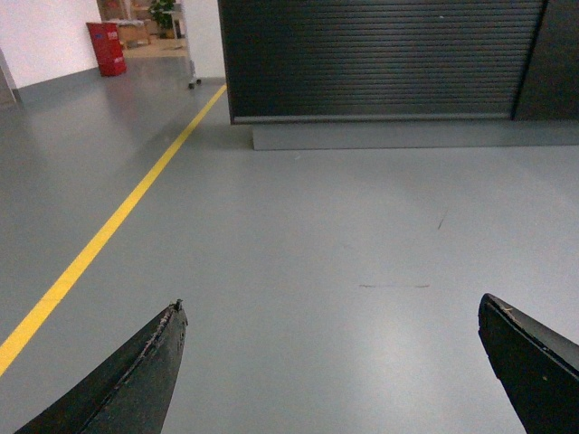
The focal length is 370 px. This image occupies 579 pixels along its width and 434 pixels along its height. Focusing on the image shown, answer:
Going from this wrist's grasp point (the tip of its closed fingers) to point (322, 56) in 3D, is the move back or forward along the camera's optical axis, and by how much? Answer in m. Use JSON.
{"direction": "forward", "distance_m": 1.504}

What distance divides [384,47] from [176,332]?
1742 millimetres

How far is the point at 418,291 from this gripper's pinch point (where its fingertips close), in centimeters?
92.4

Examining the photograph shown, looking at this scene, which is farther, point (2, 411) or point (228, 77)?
point (228, 77)

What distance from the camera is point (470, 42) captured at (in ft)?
5.166

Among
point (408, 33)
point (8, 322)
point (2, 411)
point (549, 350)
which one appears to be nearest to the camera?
point (549, 350)

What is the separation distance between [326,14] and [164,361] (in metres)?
1.708

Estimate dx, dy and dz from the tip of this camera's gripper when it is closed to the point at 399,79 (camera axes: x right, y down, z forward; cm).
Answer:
(45.1, -68.4, 155.0)

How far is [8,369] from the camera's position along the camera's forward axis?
2.555 ft

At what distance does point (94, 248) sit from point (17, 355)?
39.7 cm

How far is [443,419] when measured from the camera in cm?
67.4

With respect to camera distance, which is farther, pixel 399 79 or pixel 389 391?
pixel 399 79

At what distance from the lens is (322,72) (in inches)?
64.44

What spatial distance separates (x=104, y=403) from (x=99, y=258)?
1.169 metres

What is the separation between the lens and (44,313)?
907mm

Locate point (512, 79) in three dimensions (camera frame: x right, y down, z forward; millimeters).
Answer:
(978, -664, 1650)

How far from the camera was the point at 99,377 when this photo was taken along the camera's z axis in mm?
72

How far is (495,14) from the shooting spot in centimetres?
152.3

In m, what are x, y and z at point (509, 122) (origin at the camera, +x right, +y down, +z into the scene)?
(1.054, -0.508, 1.802)

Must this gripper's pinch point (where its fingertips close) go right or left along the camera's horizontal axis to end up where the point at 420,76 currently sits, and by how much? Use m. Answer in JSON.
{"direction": "right", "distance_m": 0.545}

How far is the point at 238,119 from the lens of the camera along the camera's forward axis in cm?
173.5

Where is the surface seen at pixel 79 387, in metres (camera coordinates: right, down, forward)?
(-0.042, 0.032, 0.069)

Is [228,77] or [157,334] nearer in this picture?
[157,334]

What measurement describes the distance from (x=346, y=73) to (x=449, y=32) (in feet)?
1.525

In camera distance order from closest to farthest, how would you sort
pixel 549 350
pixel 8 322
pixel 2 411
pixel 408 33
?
pixel 549 350 < pixel 2 411 < pixel 8 322 < pixel 408 33

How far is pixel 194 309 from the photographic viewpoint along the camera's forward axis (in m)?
0.913

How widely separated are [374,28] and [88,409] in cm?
175.8
